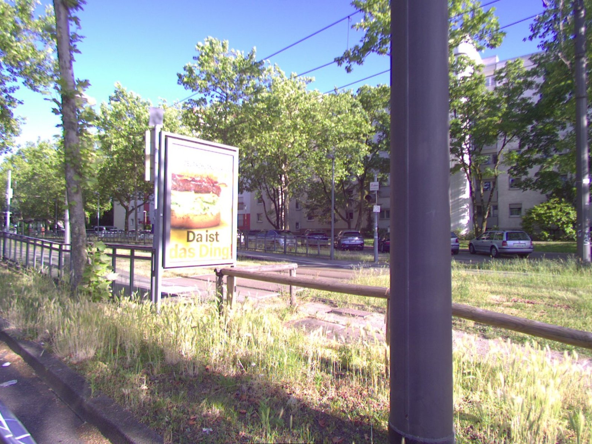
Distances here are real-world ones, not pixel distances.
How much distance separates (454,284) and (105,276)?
305 inches

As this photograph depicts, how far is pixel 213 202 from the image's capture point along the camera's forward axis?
5.88 m

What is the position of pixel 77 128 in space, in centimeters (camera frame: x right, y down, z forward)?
(-322, -133, 534)

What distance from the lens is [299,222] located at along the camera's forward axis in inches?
2117

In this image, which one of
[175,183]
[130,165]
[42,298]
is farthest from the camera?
[130,165]

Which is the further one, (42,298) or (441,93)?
(42,298)

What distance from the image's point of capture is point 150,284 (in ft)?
29.6

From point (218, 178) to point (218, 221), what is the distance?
69 centimetres

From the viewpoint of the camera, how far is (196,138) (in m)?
5.75

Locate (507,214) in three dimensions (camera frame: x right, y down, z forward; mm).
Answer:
(21883, -787, 38895)

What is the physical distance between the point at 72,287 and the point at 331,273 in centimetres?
733

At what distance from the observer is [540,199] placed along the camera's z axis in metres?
37.3

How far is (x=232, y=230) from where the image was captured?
20.2 feet

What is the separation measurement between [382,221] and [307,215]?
30.8 feet

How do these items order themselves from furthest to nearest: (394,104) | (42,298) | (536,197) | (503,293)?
(536,197)
(503,293)
(42,298)
(394,104)

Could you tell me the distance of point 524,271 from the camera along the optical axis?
1203cm

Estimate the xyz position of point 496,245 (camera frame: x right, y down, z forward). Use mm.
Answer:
(10600, 1188, 19854)

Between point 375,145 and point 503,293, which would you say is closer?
point 503,293

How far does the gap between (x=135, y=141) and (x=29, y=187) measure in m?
30.2

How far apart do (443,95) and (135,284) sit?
8565 millimetres

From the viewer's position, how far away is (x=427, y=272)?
11.3 metres

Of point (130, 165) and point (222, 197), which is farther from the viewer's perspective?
point (130, 165)

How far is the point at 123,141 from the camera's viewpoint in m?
28.5
